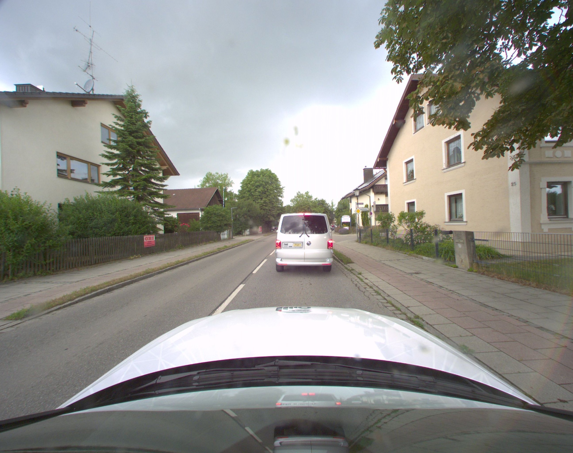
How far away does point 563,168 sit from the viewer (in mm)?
8011

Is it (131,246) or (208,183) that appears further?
(208,183)

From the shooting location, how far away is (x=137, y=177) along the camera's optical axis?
12.8 metres

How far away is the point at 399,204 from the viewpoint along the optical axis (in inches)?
630

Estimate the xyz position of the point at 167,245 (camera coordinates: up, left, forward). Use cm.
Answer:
(-121, 747, 1306)

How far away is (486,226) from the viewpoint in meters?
9.26

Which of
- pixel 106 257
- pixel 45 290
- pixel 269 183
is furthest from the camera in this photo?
pixel 269 183

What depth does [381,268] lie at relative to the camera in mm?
7193

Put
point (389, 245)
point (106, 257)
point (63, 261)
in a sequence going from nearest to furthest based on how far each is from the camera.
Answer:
point (63, 261), point (106, 257), point (389, 245)

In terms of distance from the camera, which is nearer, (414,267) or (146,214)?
(414,267)

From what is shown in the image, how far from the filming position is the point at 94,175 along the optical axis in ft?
45.4

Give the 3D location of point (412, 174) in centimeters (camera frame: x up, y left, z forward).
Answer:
(349, -847, 1484)

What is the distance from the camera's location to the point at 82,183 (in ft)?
40.9

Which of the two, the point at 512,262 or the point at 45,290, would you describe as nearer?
the point at 45,290

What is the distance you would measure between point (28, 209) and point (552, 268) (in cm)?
1449

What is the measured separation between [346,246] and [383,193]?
2454 centimetres

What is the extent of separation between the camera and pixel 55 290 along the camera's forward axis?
17.1 feet

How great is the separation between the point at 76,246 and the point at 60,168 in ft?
24.7

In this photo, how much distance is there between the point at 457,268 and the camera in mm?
6518

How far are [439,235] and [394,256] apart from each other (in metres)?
2.19

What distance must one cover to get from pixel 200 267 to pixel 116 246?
4.36 meters

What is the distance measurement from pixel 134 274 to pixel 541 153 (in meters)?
14.7

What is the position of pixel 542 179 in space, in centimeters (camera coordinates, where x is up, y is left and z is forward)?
(169, -935, 797)
